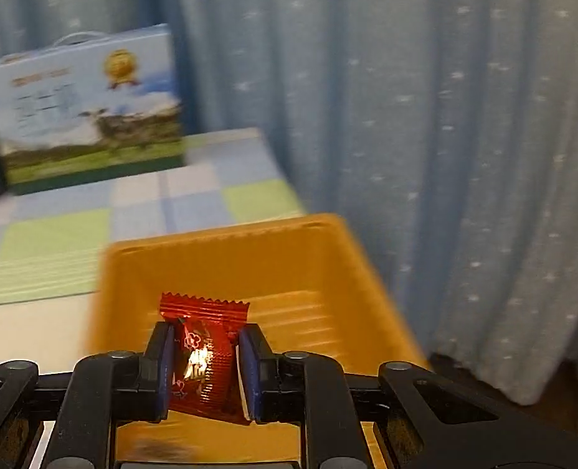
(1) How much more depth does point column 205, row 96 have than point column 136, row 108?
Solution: 18.9 centimeters.
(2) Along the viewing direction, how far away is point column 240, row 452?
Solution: 29.6 centimeters.
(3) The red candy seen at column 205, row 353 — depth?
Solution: 13.6 centimeters.
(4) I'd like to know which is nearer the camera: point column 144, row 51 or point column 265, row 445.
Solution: Point column 265, row 445.
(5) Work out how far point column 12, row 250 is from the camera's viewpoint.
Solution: 49.7 centimeters.
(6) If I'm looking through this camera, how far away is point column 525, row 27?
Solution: 75.3 centimeters.
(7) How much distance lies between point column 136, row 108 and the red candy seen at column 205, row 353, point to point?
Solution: 55.8 centimeters.
